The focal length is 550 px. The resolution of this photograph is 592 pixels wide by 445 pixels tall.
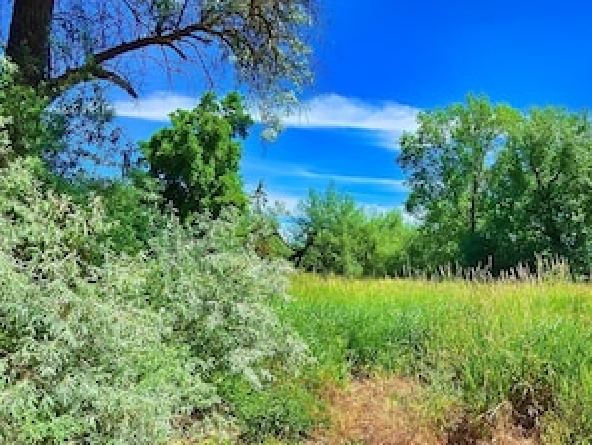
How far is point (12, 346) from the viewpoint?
11.8 ft

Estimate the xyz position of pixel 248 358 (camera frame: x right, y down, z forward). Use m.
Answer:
(-0.34, 1.06, 4.39)

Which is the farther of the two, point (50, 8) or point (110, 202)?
point (50, 8)

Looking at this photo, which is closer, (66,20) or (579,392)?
(579,392)

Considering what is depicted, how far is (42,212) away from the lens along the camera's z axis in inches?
175

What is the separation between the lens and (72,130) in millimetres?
6193

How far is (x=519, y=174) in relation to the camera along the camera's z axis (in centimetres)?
2134

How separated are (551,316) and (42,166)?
180 inches

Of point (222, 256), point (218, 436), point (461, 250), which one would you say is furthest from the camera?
point (461, 250)

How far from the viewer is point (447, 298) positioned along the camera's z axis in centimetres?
588

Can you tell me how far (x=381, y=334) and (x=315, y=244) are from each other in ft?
82.3

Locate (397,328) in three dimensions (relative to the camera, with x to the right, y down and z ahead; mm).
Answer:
(1052, 1075, 5466)

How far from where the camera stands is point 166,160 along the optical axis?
15.7 m

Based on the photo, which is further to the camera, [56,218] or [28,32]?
[28,32]

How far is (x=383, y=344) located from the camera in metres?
5.40

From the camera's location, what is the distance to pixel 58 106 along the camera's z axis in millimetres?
6134

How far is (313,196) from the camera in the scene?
32.1 metres

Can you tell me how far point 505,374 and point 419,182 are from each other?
23675 mm

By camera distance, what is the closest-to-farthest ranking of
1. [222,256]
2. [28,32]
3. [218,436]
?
1. [218,436]
2. [222,256]
3. [28,32]

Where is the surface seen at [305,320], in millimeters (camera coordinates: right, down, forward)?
(142, 1073, 6063)

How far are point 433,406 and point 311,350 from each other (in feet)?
5.47

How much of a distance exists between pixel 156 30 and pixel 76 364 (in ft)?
16.5

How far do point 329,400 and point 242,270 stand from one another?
133 cm
